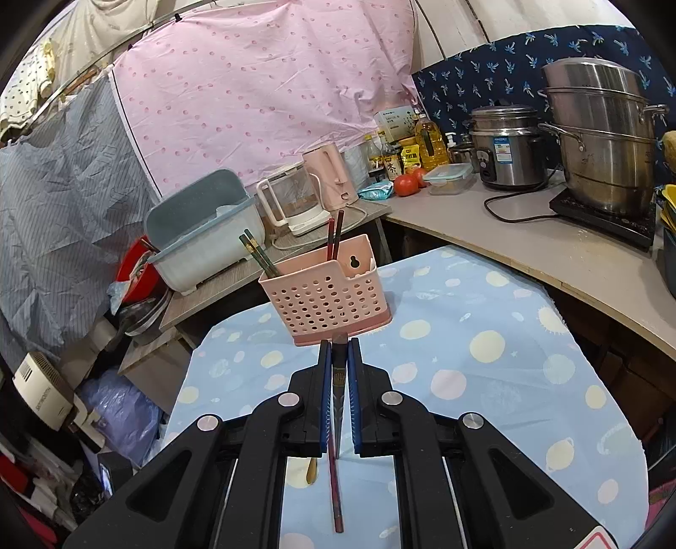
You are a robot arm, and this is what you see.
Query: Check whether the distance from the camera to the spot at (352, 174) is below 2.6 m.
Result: yes
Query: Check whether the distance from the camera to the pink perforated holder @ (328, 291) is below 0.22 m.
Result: no
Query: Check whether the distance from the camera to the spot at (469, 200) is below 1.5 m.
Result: yes
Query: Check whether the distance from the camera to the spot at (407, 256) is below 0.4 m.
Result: no
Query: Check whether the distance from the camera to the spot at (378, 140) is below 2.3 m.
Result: yes
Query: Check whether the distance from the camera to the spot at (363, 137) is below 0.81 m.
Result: no
